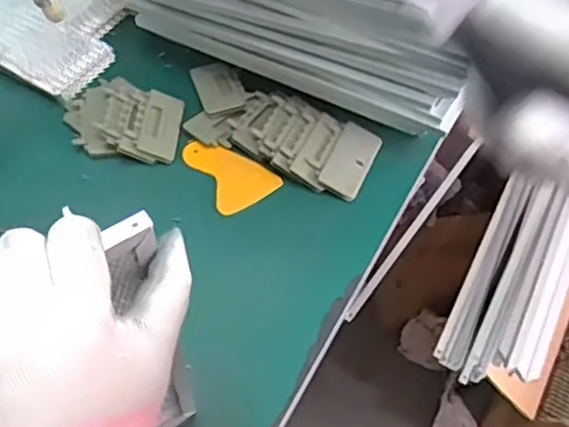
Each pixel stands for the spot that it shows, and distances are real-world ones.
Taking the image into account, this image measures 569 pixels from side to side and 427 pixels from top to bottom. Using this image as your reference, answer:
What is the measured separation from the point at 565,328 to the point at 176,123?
0.694 metres

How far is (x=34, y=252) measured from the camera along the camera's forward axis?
26.8 cm

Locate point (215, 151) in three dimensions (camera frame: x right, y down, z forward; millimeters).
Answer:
(-71, -63, 657)

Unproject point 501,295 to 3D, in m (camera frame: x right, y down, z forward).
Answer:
(0.248, 0.095, 0.771)

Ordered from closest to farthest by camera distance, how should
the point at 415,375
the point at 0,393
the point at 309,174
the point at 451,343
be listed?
the point at 0,393 < the point at 309,174 < the point at 451,343 < the point at 415,375

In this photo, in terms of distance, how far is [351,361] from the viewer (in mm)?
1321

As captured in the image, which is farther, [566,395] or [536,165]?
[566,395]

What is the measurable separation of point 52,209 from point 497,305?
51.2 cm

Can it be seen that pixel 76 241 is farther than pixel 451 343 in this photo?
No

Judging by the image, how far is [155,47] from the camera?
0.754m

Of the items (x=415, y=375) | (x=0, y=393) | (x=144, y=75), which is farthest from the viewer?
(x=415, y=375)

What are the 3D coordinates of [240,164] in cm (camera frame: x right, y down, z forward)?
(-4.5, -4.9, 64.6)

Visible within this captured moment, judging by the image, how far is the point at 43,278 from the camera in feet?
0.869

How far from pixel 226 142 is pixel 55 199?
18.2cm

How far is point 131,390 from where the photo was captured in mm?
282

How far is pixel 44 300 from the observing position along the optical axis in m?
0.262

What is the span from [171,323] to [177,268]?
2.8 cm

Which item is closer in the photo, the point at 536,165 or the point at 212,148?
the point at 536,165

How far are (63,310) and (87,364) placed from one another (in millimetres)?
26

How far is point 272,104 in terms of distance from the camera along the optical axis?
0.680 m

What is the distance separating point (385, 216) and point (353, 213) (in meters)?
0.031

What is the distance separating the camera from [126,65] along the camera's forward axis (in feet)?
2.383

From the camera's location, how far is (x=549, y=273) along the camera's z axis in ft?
2.534
